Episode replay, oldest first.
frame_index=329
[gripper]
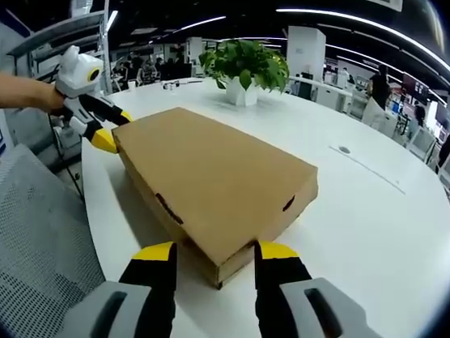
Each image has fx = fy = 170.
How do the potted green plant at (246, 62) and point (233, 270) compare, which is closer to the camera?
Point (233, 270).
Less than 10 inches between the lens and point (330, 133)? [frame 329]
No.
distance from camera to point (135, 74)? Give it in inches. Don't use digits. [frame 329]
One hundred sixty-nine inches.
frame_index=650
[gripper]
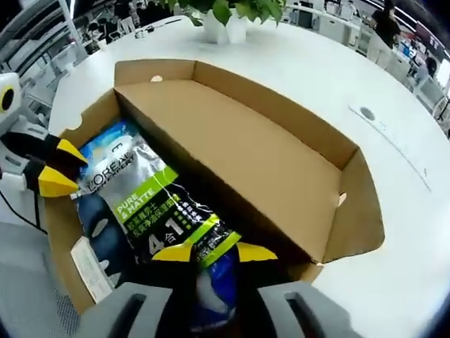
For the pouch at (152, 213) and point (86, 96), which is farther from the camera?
Point (86, 96).
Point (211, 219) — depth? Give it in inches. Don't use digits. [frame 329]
Four inches.
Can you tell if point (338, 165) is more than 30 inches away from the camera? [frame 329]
No.
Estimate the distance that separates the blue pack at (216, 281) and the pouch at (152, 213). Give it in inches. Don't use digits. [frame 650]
Three inches.
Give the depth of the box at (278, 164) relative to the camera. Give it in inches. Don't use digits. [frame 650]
Five inches.
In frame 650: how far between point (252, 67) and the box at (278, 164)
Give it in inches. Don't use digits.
Twelve inches.
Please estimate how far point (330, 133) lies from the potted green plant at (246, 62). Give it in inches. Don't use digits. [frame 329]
Sixteen inches.
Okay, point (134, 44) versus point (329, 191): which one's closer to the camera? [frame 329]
Point (329, 191).
